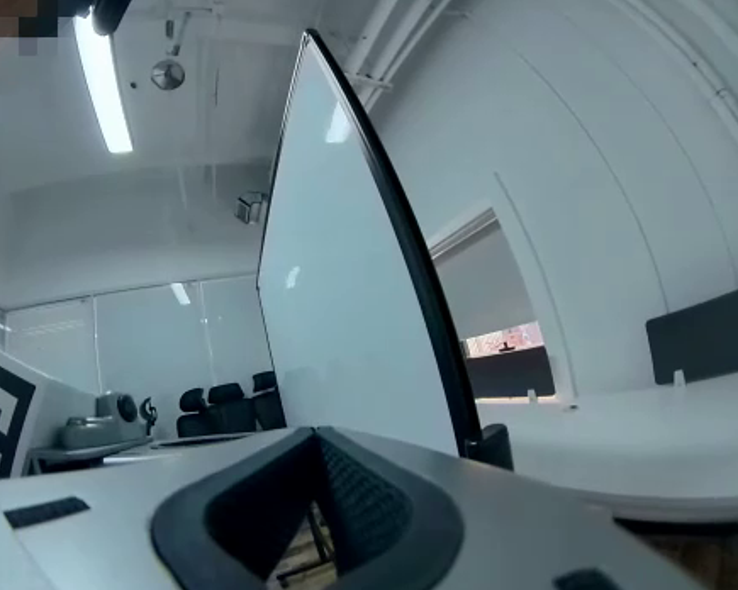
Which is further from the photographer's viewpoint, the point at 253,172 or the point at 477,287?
the point at 253,172

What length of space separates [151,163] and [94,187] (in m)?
0.806

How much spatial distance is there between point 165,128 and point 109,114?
3.689ft

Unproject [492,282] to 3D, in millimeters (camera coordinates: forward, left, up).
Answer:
(1529, -746, 78)

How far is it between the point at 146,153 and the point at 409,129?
8.624 feet

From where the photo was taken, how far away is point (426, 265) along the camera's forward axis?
0.225 meters

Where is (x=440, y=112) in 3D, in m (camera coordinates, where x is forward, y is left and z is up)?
(1.417, -0.478, 1.108)

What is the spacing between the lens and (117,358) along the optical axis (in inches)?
65.95

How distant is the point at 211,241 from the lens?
2531 millimetres

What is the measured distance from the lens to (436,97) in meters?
1.401

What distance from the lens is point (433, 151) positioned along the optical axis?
1535 mm

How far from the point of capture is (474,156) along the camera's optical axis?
1.326m

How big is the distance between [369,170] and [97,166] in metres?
3.399

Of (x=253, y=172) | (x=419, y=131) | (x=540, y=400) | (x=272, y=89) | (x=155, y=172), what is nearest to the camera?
(x=540, y=400)

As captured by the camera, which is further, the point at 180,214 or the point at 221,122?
the point at 180,214

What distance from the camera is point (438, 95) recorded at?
1388 millimetres

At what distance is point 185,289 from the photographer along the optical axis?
2.246 metres
